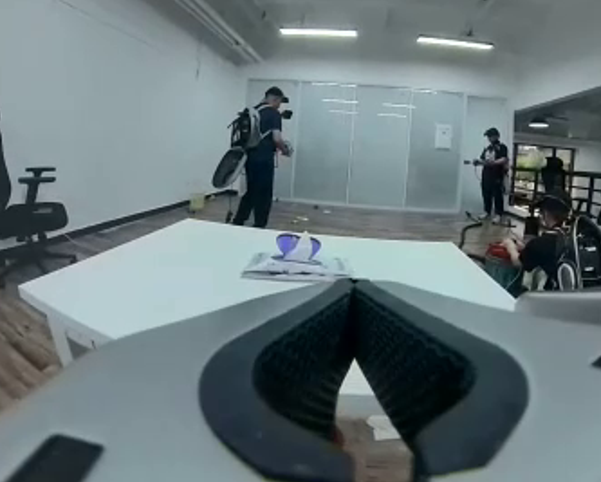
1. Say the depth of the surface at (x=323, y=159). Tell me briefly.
Depth: 4.75 m.
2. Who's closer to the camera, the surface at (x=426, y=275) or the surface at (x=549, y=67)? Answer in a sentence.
The surface at (x=426, y=275) is the nearer one.
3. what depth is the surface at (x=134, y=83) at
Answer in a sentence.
The depth is 2.58 m.
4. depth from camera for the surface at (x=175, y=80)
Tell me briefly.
3.19 m, roughly.
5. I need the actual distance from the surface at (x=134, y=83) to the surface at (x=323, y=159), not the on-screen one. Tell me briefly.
approx 3.22 m
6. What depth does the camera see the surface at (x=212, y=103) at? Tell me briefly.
Estimated at 4.10 m.
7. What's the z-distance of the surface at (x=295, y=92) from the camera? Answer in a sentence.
I'd say 4.52 m.
